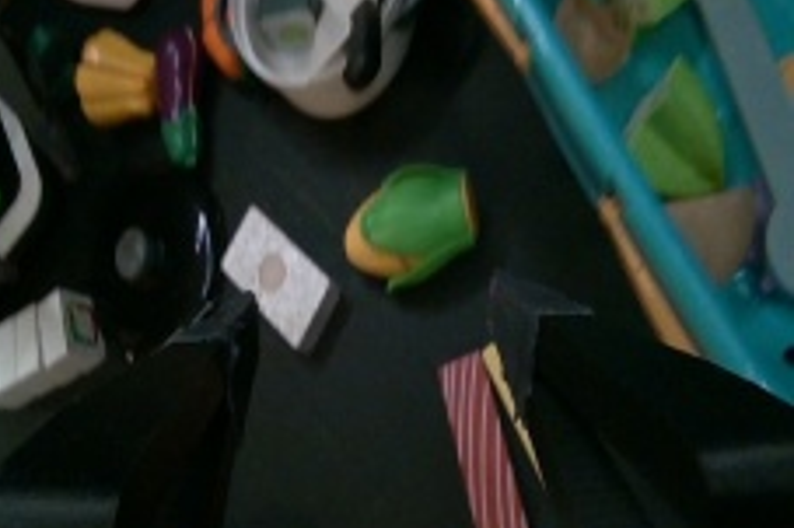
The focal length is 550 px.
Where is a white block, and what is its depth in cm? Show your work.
Location: (295, 295)
Edges: (235, 237), (324, 326)
Apparent size = sqrt((324 - 235)**2 + (326 - 237)**2) = 126 px
True size ~ 8.5 cm
Depth = focal length * true size / apparent size = 550 * 8.5 / 126 = 37.1 cm
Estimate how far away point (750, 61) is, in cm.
27.5
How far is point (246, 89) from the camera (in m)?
0.446
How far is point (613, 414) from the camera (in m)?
0.090
